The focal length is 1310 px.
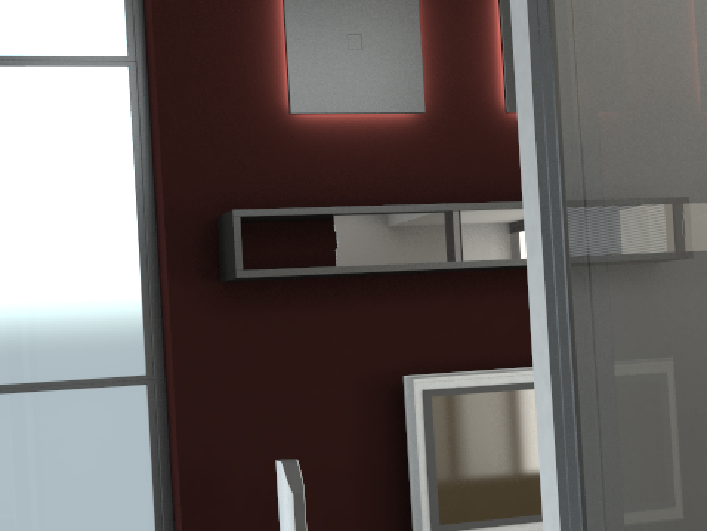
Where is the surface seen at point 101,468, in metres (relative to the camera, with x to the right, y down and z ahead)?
(-1.17, 0.94, 6.00)

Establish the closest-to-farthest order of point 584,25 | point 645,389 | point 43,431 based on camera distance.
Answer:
point 645,389
point 584,25
point 43,431

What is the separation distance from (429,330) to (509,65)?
1.37m

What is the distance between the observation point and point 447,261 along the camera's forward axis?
6.08m

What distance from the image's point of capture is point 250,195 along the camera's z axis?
611cm

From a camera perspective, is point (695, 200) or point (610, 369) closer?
point (695, 200)

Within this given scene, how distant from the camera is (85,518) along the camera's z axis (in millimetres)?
5962

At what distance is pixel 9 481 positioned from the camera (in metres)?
5.87

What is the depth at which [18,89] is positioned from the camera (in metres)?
6.01

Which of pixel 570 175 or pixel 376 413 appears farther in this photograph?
pixel 376 413

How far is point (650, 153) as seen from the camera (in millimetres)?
1527

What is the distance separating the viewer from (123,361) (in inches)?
239

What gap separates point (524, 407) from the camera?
246 inches

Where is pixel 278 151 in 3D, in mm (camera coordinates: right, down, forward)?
(-351, -532, 6166)

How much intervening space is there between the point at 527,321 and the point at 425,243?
2.62 ft

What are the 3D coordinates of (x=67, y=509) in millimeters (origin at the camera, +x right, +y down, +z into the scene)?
(-1312, 1119, 5939)

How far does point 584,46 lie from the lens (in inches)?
65.5

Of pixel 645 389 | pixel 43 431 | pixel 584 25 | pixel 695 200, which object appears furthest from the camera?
pixel 43 431

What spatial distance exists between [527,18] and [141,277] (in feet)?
14.8

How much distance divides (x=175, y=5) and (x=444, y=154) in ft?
4.83

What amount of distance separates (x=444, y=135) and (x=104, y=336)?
191cm

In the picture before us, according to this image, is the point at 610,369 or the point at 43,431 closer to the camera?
the point at 610,369

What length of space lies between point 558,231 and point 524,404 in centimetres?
461
